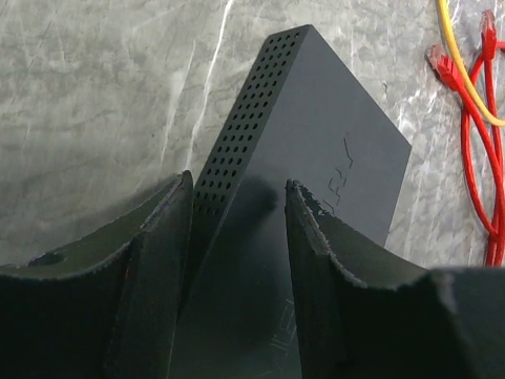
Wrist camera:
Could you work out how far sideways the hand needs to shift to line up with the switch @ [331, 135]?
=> About 3.8 cm right.
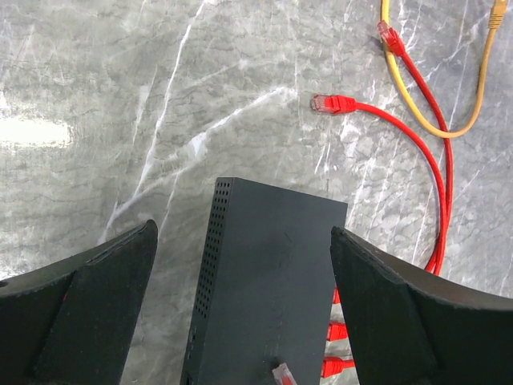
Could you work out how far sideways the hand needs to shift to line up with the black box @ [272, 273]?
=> About 1.7 cm right.
